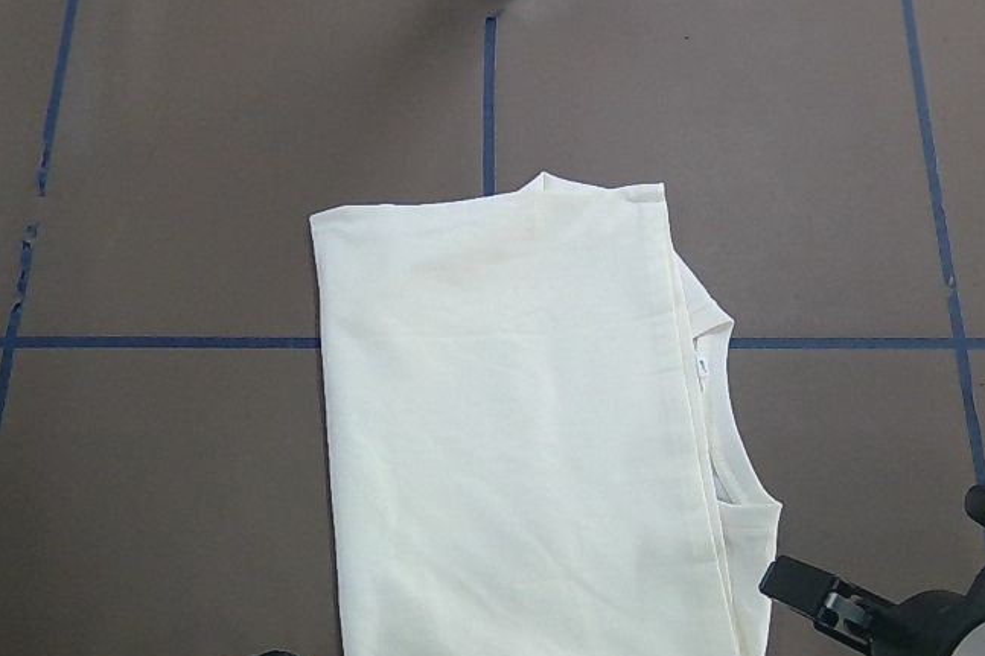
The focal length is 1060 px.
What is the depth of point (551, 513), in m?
0.839
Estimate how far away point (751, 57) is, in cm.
101.1
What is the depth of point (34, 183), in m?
0.945
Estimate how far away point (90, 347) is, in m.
0.893
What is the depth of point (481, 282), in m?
0.908
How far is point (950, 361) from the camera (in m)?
0.897
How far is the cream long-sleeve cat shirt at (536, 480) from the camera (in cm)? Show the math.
Opposite edges: (333, 499), (738, 462)
True span ≈ 32.3 cm
Apparent span = √((738 − 333)² + (499 − 462)²) = 407 px
Distance from the camera = focal length × true span ÷ apparent span = 1060 × 32.3 ÷ 407 = 84.1 cm
